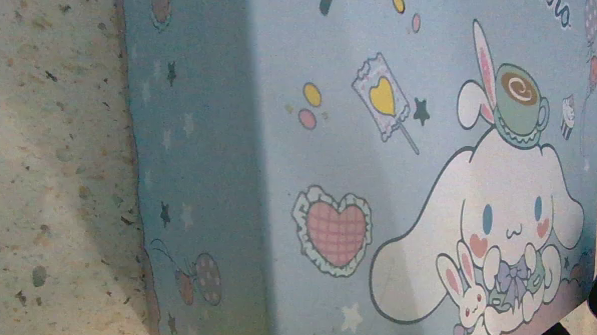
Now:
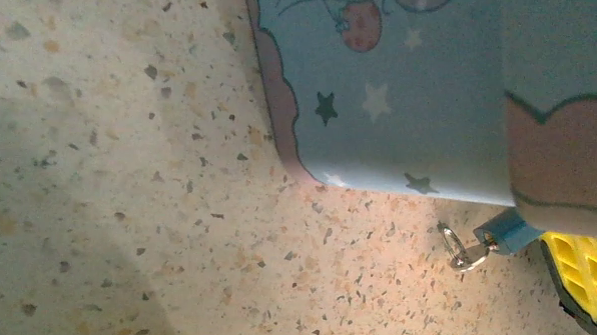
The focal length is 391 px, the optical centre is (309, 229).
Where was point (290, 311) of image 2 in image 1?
out of view
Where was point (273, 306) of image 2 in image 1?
out of view
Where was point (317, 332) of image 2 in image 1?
out of view
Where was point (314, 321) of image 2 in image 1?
out of view
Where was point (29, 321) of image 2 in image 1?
out of view
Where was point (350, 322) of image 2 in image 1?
out of view
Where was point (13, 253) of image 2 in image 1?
out of view
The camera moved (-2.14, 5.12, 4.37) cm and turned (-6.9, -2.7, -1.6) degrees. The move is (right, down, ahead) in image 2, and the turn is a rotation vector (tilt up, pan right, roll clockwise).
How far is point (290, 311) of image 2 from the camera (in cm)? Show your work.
Same point in image 1: out of view, so can't triangulate
Depth ≈ 11.0 cm
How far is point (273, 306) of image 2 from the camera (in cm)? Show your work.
Same point in image 1: out of view, so can't triangulate
Depth ≈ 10.6 cm
